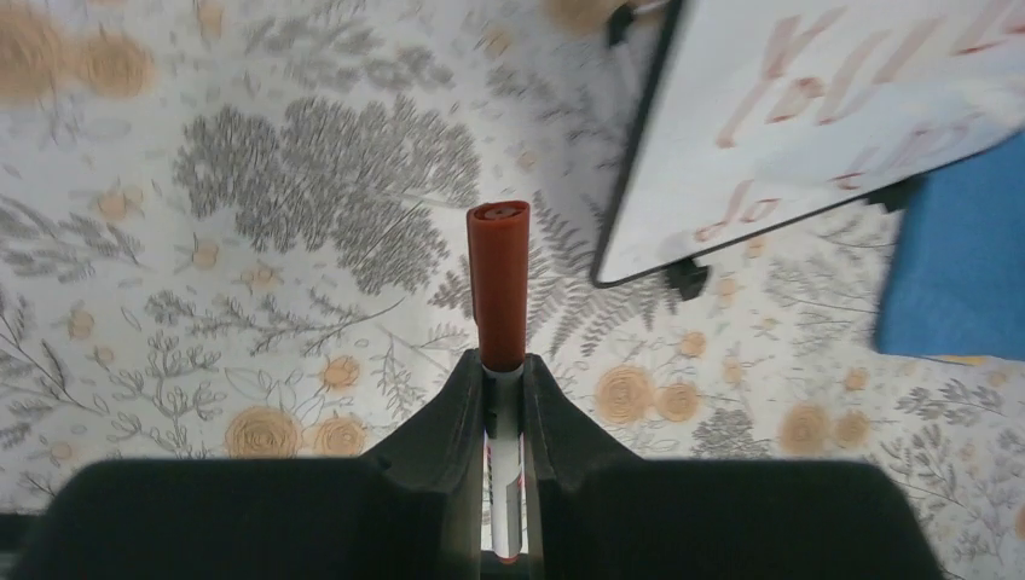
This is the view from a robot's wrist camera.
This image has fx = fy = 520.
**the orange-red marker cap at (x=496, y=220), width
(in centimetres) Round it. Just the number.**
1

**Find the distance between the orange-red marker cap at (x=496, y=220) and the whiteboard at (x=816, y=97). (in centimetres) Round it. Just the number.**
17

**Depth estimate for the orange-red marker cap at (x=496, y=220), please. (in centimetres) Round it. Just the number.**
10

